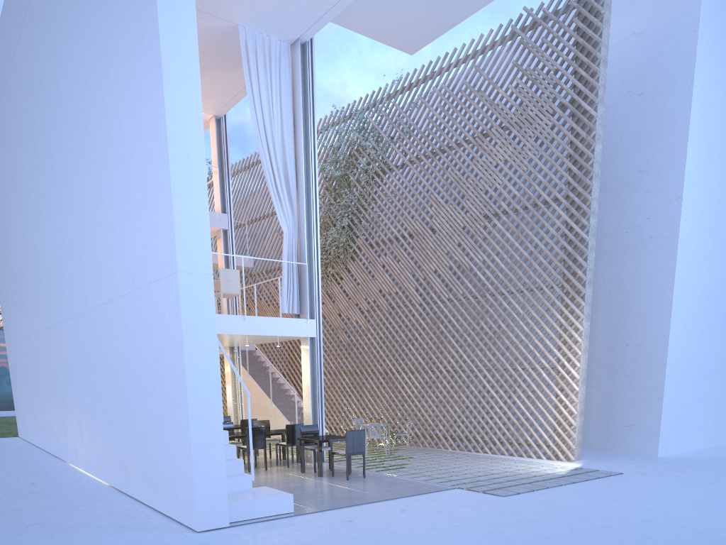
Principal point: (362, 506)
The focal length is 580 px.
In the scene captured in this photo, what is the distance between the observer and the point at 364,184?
7.17m

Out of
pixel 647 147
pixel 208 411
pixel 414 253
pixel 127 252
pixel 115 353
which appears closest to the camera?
pixel 208 411

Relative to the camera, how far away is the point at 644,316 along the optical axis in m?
5.99

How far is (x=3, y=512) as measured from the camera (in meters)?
3.89

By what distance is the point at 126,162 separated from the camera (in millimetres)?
3384

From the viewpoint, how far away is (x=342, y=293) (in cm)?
776

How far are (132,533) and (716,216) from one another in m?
6.42

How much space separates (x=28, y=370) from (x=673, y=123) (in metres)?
7.75

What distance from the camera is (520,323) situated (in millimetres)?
5922

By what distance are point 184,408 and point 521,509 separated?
2150mm

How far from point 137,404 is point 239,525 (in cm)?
117

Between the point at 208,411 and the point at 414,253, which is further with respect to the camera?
the point at 414,253

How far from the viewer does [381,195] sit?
6996 mm

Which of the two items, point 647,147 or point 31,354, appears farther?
point 31,354

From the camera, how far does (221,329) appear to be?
5101 millimetres

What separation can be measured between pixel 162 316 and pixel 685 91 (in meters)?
5.40

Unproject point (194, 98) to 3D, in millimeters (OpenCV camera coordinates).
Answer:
(-838, -2030, 2904)

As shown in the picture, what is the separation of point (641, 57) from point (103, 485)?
647 centimetres

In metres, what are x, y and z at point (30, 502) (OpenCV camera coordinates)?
(-2.40, -0.04, 4.22)

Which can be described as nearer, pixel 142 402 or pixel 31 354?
pixel 142 402

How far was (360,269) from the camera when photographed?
7.45m

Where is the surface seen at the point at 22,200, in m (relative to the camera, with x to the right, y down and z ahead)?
(-3.61, -3.25, 6.18)

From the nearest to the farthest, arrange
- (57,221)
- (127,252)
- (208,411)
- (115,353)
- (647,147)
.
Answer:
(208,411) < (127,252) < (115,353) < (57,221) < (647,147)
